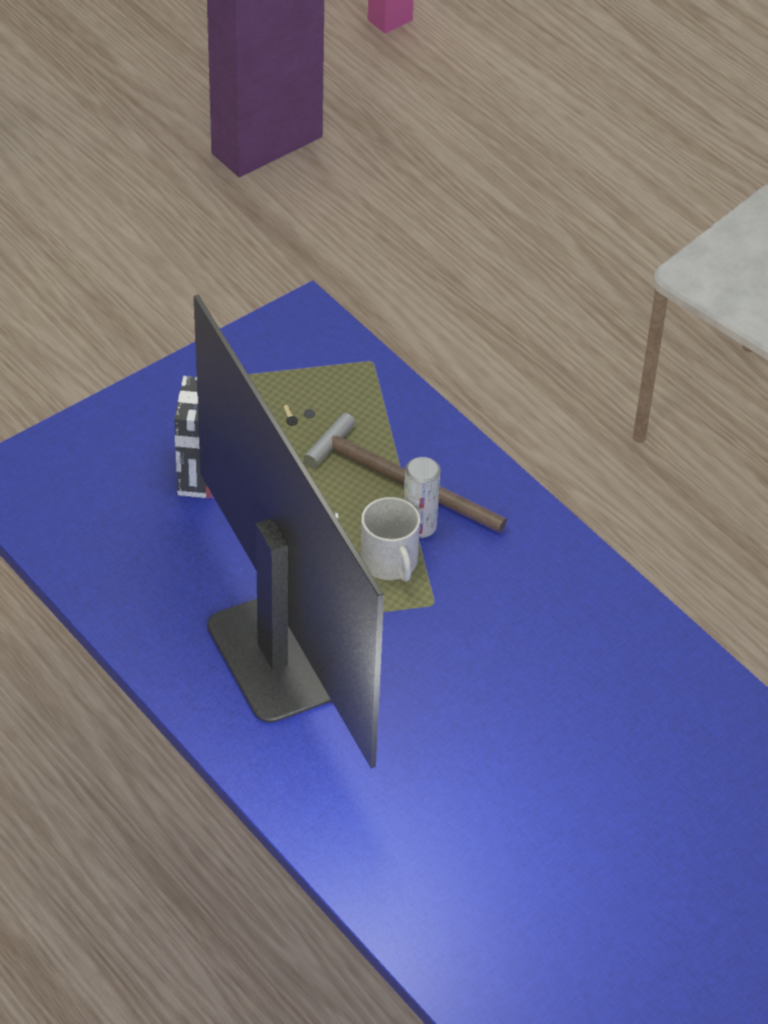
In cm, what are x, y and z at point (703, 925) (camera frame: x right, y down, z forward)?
(43.5, 56.3, 336.3)

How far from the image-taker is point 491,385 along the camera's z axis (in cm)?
528.6

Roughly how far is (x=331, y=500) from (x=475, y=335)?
159.6 cm

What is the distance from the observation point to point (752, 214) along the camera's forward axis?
16.351 feet

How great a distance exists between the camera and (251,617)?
3685mm

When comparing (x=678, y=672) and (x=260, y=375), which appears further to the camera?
(x=260, y=375)

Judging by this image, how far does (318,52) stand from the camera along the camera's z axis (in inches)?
221.01

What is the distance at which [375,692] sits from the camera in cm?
327.4

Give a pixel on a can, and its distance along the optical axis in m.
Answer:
(423, 492), 3.729 m

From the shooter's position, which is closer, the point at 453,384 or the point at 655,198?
the point at 453,384

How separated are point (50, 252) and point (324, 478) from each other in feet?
6.03

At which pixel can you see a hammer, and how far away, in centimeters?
[392, 471], 387.2 centimeters

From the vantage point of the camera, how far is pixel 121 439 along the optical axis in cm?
393.4

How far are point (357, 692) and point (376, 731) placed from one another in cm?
5.9

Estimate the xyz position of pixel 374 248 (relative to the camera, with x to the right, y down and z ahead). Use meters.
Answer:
(-0.021, -0.594, 5.564)

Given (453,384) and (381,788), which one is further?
(453,384)

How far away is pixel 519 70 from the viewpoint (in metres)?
6.00

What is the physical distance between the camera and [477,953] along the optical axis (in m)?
3.32

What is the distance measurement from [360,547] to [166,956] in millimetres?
963
